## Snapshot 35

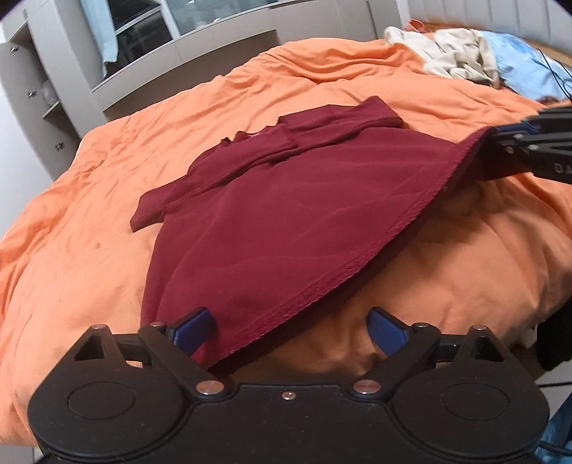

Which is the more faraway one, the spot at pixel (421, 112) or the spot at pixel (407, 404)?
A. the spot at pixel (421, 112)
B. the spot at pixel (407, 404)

A. the spot at pixel (421, 112)

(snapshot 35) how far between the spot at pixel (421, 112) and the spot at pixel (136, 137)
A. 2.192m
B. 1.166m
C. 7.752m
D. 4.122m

B. 1.166m

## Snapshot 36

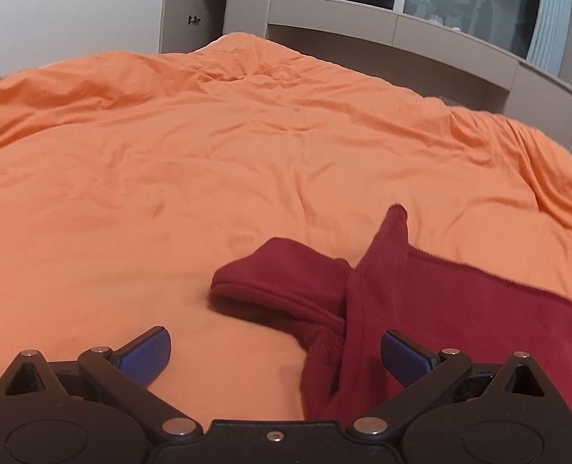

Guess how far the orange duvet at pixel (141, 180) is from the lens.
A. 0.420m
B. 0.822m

A. 0.420m

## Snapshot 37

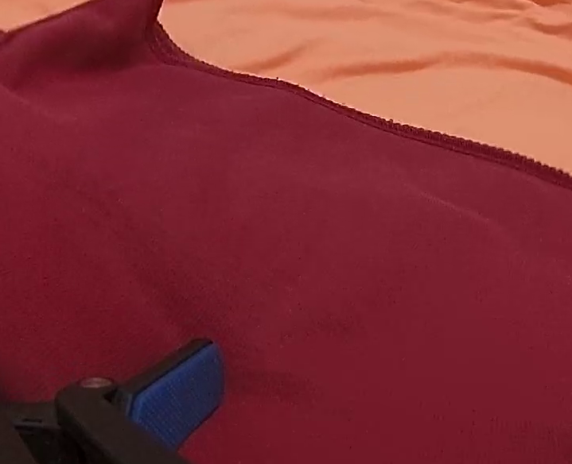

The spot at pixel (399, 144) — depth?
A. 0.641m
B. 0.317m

B. 0.317m

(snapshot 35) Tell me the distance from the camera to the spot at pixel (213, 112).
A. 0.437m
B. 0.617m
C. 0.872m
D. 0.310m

C. 0.872m

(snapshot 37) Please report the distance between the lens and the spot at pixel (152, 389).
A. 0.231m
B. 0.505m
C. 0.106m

C. 0.106m

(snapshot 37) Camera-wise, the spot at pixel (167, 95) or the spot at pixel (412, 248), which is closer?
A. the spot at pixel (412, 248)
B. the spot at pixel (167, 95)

A. the spot at pixel (412, 248)

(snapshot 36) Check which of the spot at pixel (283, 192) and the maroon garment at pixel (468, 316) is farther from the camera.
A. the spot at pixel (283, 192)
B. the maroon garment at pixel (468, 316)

A. the spot at pixel (283, 192)

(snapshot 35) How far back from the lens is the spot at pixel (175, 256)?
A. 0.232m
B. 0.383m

A. 0.232m

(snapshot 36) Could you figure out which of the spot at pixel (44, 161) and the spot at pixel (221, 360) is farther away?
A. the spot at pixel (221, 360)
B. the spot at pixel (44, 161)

B. the spot at pixel (44, 161)

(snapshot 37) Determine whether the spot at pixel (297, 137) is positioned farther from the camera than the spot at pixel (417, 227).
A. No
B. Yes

B. Yes

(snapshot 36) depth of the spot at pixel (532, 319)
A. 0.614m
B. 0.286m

B. 0.286m

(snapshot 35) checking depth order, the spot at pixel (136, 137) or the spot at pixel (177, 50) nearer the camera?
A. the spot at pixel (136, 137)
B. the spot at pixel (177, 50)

A. the spot at pixel (136, 137)

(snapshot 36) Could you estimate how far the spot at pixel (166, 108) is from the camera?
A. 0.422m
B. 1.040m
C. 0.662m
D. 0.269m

C. 0.662m

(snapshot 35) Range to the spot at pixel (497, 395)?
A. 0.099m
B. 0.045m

B. 0.045m

